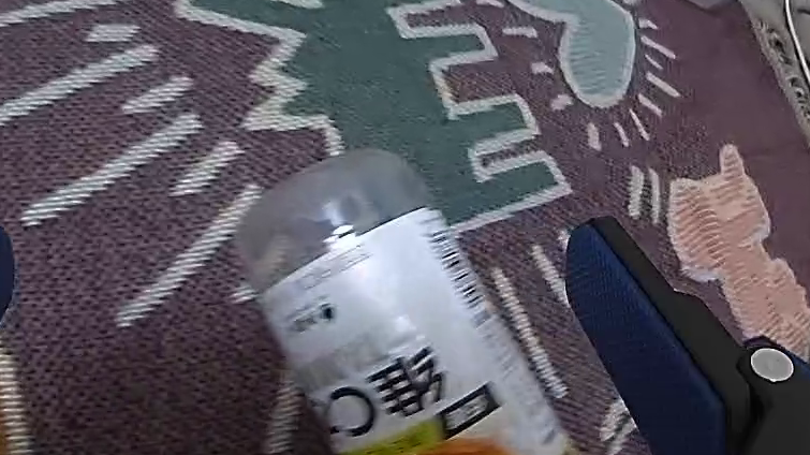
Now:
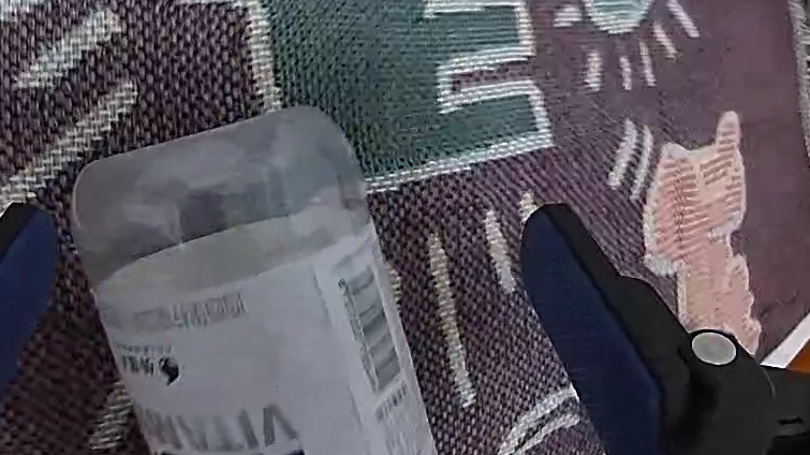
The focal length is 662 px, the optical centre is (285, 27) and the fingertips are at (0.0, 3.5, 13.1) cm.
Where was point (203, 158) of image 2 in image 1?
[318, 185]
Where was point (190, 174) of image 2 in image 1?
[312, 202]
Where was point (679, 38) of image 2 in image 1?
[663, 100]
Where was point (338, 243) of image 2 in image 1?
[423, 212]
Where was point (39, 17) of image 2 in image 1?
[183, 148]
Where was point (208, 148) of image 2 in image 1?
[319, 178]
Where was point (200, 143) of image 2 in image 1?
[313, 175]
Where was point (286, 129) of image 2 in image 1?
[372, 159]
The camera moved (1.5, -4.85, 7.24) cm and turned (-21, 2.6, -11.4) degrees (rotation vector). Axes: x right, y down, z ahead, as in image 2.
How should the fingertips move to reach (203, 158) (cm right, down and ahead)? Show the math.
In image 1: (318, 185)
Lens distortion: small
Corrected for the turn = (318, 185) rotated by (21, -2.6, 11.4) degrees = (280, -59)
Parallax in y = -59 − 158 = -217 px
Pixels from centre = -59 − 27 = -86 px
Depth = (focal length × move down − pixels from centre × move ahead) ÷ parallax = (662 × (-4.85) − (-86) × 7.24) ÷ (-217) = (-3210.7 − (-622.64)) ÷ (-217) = -2588.06 ÷ (-217) = 11.9 cm
Right of the camera = (x − centre x) × depth ÷ focal length = (203 − 285) × 11.9 ÷ 662 = -1.5 cm
Down from the camera = (y − centre y) × depth ÷ focal length = (158 − 27) × 11.9 ÷ 662 = 2.4 cm
From the fingertips = (right, down, depth) − fingertips = (-1.5, 2.4, 11.9) − (0.0, 3.5, 13.1) = (-1.5, -1.1, -1.2) cm
If I closed now, would that point be between the fingertips? maybe
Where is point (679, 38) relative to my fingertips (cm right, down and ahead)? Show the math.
In image 1: (663, 100)
Lens distortion: too large to triangulate
Estimated depth ≈ 28.3 cm
Right of the camera ≈ 19.3 cm
Down from the camera ≈ 0.5 cm
From the fingertips = (right, down, depth) − fingertips = (19.3, 0.5, 28.3) − (0.0, 3.5, 13.1) = (19.3, -3.0, 15.2) cm
If I closed now, would that point be between the fingertips? no
